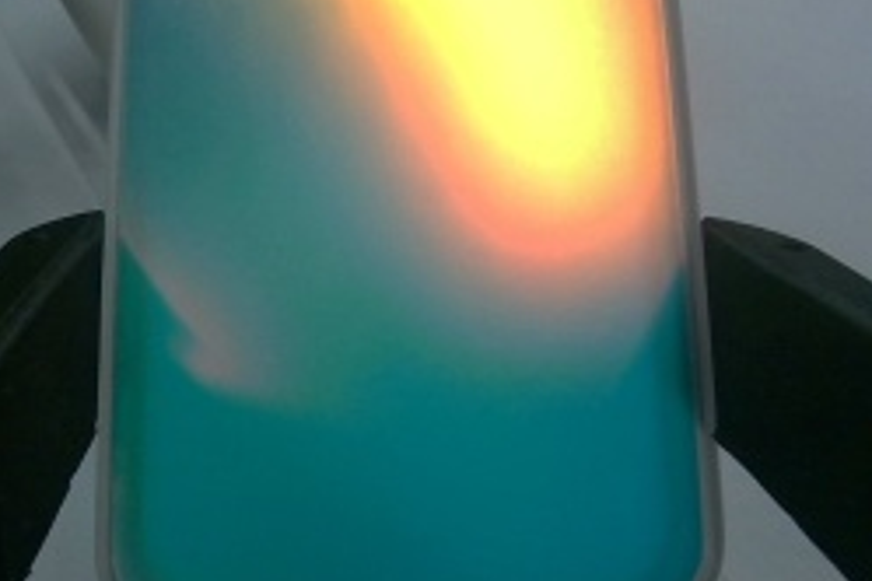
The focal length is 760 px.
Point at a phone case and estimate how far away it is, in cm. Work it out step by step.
Position in the image: (407, 460)
Endpoints: (110, 222), (695, 222)
Apparent size = 695 − 110 = 585 px
Physical size ≈ 6.5 cm
Depth = focal length × physical size / apparent size = 760 × 6.5 / 585 = 8.4 cm
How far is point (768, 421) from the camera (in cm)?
7.8
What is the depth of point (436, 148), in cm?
8.5
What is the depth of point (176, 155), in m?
0.084
